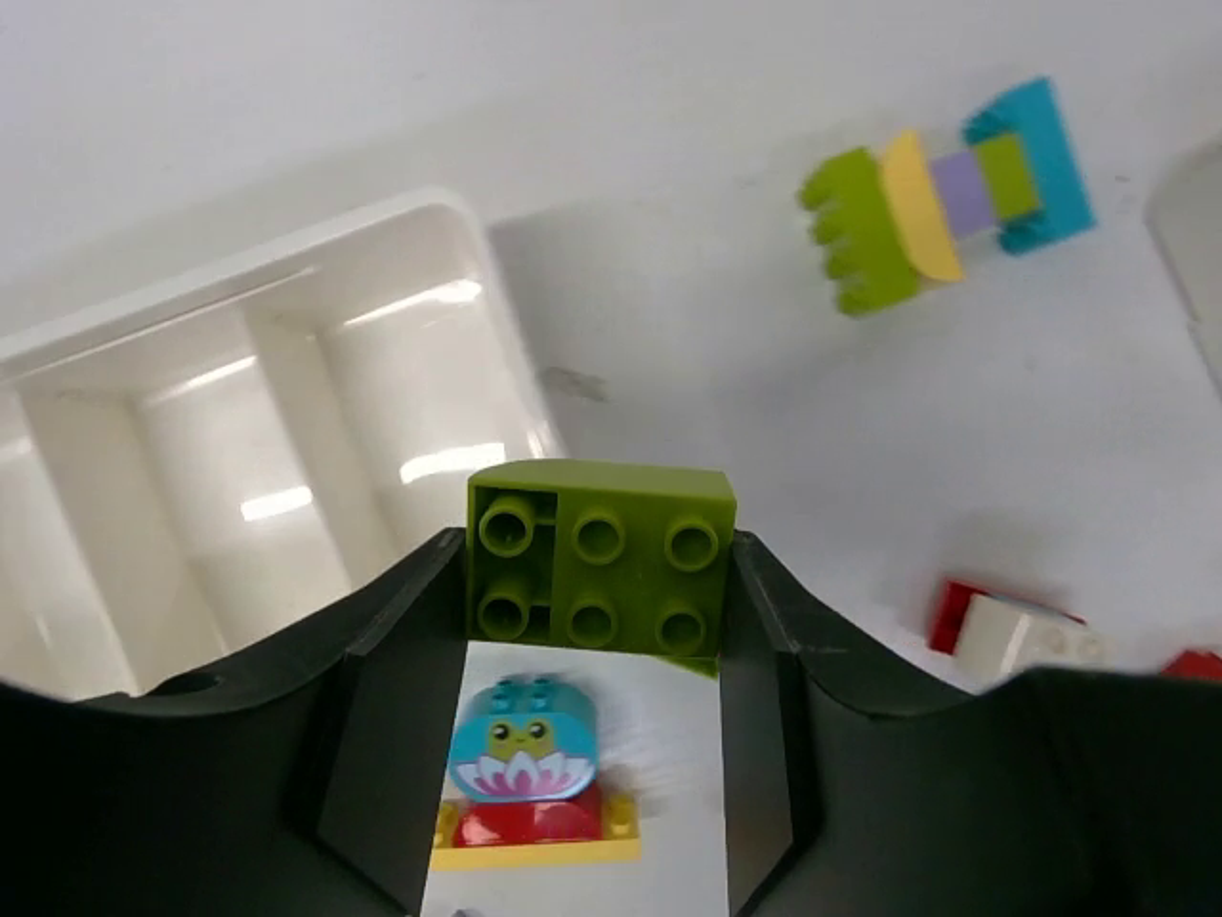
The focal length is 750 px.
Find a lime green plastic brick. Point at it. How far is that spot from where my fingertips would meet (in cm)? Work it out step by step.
Where the fingertips would meet: pixel (580, 549), depth ≈ 14.9 cm
Lime green plastic brick: pixel (592, 554), depth ≈ 12.8 cm
Ahead = object depth - fingertip depth = 12.8 - 14.9 = -2.1 cm
Right of the fingertips ≈ 0.3 cm
Down from the fingertips ≈ -0.1 cm
Total distance = √(ahead² + right² + down²) = √((-2.1)² + 0.3² + (-0.1)²) = 2.1 cm
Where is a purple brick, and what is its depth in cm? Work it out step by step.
Location: (957, 172)
Opposite edges: (951, 156), (977, 232)
Span in pixels = √((977 - 951)² + (232 - 156)²) = 80 px
Real span ≈ 3.2 cm
Distance from the camera = focal length · real span / span in pixels = 750 · 3.2 / 80 = 30.0 cm
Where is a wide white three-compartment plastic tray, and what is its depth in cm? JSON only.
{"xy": [214, 511], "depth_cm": 33.0}
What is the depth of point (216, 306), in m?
0.250
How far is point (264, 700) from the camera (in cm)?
6.5
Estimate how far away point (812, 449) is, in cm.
33.4
